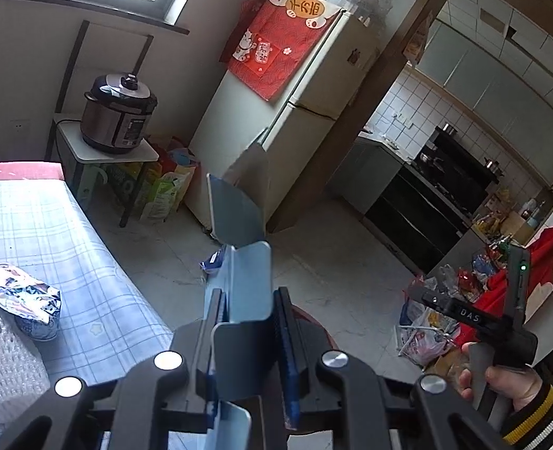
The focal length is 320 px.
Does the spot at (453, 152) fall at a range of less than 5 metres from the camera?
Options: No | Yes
Yes
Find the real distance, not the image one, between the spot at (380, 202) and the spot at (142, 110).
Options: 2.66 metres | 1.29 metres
2.66 metres
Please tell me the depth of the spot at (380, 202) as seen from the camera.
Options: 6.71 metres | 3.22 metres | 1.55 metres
3.22 metres
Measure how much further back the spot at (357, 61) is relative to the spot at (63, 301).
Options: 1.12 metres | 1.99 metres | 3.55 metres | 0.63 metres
1.12 metres
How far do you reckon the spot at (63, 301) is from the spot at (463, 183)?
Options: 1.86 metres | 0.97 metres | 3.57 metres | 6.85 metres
3.57 metres
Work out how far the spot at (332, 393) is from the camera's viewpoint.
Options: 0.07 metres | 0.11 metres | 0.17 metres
0.07 metres
